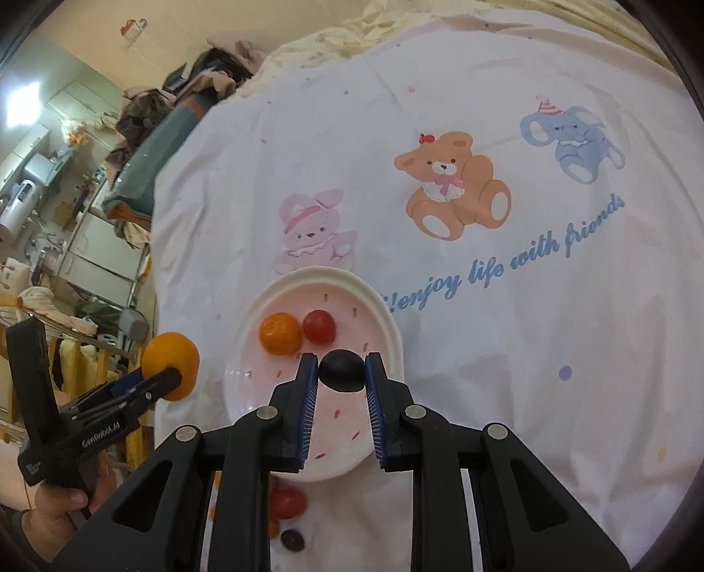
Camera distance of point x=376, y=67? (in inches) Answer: Roughly 15 inches.
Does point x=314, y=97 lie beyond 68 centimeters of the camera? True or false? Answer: false
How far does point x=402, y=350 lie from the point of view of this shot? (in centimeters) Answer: Close to 19 centimeters.
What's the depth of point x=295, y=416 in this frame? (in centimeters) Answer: Looks like 8 centimeters.
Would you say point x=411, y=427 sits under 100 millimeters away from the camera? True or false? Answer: true
